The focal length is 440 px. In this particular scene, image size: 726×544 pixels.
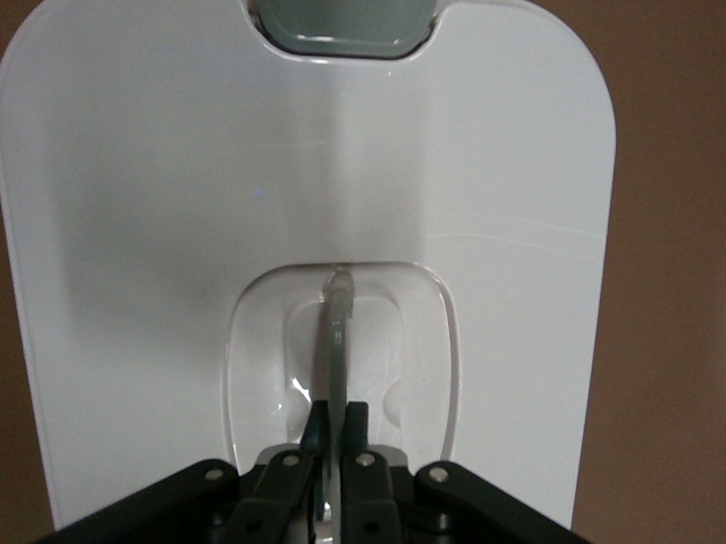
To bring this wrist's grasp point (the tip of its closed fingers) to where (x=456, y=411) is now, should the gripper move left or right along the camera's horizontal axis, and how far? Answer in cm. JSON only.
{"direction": "right", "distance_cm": 5.6}

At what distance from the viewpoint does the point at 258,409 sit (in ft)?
0.617

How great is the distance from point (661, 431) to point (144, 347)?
0.471 metres

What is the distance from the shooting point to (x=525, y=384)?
0.760 feet

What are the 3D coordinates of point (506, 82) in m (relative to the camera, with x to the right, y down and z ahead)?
(0.055, -0.077, 0.173)

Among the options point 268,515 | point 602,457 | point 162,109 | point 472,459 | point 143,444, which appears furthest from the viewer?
point 602,457

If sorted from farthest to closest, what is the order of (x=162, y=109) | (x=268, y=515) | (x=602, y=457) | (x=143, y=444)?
(x=602, y=457), (x=143, y=444), (x=162, y=109), (x=268, y=515)

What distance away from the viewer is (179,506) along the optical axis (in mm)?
99

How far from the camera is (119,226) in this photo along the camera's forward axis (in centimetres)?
16.7

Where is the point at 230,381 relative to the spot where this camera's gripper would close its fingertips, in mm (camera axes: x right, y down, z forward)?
(-47, -18, 21)

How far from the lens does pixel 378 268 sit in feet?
0.661

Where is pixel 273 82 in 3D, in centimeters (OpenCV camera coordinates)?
(-3.4, -7.1, 15.9)

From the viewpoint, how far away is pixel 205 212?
0.549ft

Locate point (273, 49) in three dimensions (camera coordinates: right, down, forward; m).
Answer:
(-0.033, -0.081, 0.156)

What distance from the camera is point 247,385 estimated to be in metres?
0.186

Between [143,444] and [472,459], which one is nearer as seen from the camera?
[143,444]

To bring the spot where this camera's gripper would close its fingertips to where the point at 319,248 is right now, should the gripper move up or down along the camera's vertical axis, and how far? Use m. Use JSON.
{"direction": "up", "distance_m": 0.074}

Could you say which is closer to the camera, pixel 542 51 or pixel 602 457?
pixel 542 51

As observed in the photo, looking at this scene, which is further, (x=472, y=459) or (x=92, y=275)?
(x=472, y=459)

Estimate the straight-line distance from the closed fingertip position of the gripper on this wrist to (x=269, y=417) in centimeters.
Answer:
4.0

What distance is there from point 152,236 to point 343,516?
127 mm

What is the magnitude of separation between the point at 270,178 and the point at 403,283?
0.078 meters

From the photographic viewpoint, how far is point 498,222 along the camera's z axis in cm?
20.1

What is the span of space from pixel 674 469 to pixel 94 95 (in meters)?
0.563

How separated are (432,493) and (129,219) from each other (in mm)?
143

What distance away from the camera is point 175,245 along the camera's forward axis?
6.64 inches

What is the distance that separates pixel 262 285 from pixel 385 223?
5.8cm
